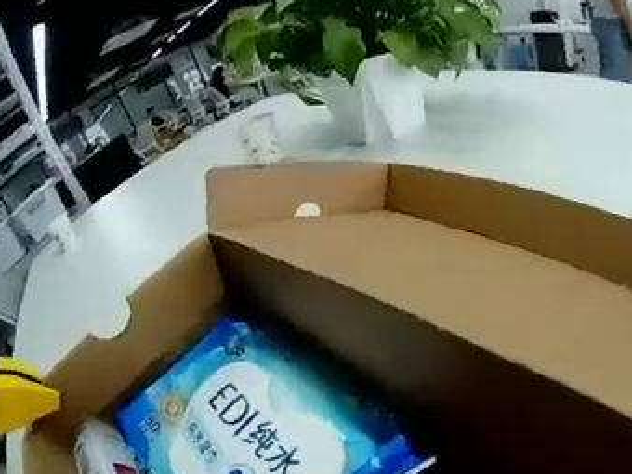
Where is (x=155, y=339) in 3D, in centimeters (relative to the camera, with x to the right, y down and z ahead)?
(-9.6, 5.5, 21.4)

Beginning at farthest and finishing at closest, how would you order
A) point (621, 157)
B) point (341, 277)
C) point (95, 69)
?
1. point (95, 69)
2. point (621, 157)
3. point (341, 277)

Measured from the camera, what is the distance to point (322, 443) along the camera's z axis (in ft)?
0.478

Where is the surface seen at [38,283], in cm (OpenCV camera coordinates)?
(-67.5, 5.9, 78.3)

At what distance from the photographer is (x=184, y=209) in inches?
25.23

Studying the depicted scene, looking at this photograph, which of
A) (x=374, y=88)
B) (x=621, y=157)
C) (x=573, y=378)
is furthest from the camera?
(x=374, y=88)

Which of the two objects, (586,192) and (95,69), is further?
(95,69)

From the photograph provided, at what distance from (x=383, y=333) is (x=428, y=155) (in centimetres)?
38.1

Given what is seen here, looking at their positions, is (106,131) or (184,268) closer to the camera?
(184,268)

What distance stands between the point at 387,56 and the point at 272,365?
0.448 m

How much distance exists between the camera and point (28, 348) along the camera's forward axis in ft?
1.564

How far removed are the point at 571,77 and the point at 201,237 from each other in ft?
2.935

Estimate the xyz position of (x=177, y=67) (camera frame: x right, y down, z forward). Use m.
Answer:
(-2.267, -2.937, 5.852)

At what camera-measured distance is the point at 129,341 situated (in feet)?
0.672

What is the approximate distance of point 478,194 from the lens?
25.0cm

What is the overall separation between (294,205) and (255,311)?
8.1 cm

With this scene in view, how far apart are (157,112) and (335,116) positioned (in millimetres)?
6286

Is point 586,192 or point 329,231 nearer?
point 329,231

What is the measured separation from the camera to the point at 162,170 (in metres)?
1.136

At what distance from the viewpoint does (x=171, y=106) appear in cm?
598.9

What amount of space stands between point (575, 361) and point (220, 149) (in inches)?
39.42

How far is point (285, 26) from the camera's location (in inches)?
18.45

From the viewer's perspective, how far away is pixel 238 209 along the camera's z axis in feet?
0.800
